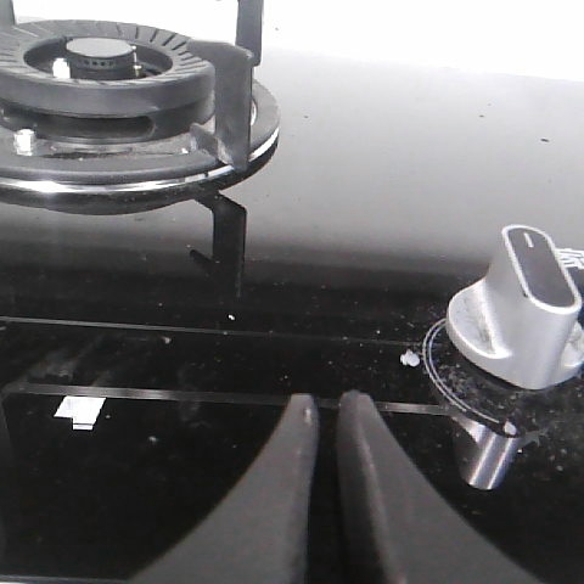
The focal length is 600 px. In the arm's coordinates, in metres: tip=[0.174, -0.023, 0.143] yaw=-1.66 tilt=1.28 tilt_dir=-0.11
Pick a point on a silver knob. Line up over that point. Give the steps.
Silver knob: pixel (514, 323)
Where the gripper would land: (310, 542)
Offset right in the image ≈ 0.054 m
Offset up in the image ≈ 0.054 m
Image right, in the arm's axes = (cos(yaw), sin(yaw)) = (cos(-1.66), sin(-1.66)) = (-0.089, -0.996)
Image up, in the arm's axes = (-sin(yaw), cos(yaw)) = (0.996, -0.089)
Move = offset right × image right + offset up × image up = 0.054 × (-0.089, -0.996) + 0.054 × (0.996, -0.089) = (0.049, -0.059) m
Target = tip + move = (0.174, -0.023) + (0.049, -0.059) = (0.223, -0.082) m
Length of the move = √(0.049² + (-0.059)²) = 0.077 m
Lined up before the move (within 0.02 m)? 0.077 ≥ 0.02, so no
